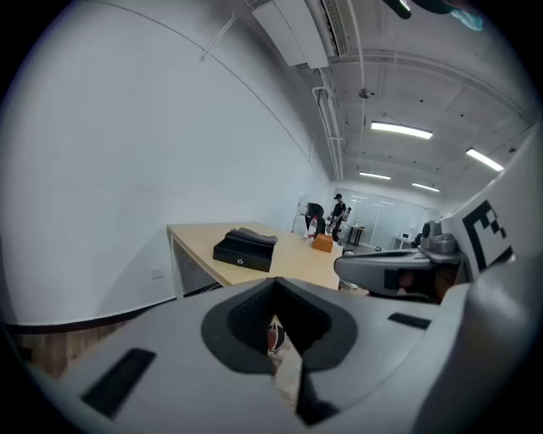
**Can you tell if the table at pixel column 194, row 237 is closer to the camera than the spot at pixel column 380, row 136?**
yes

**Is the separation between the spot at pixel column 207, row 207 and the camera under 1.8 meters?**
yes

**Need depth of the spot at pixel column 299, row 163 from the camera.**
224.1 centimeters

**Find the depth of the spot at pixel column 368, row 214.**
433.0 centimeters

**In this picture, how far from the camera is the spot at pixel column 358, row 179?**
453.4 centimeters

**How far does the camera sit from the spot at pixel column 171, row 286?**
78.8 centimeters

